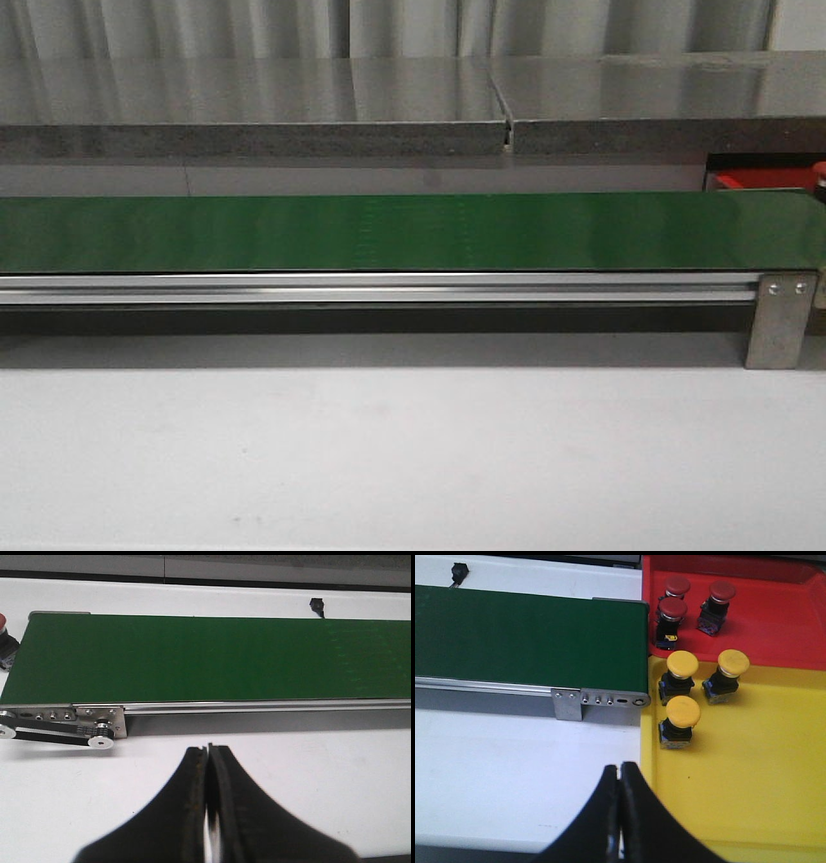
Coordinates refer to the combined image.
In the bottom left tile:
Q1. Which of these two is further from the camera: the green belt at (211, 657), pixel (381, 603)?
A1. pixel (381, 603)

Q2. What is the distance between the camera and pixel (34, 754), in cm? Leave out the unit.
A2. 37.2

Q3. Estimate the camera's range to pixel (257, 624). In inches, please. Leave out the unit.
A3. 17.6

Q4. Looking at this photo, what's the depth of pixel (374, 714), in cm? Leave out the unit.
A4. 45.7

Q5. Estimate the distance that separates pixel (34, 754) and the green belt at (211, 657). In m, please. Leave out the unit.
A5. 0.241

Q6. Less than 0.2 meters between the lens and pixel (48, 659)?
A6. no

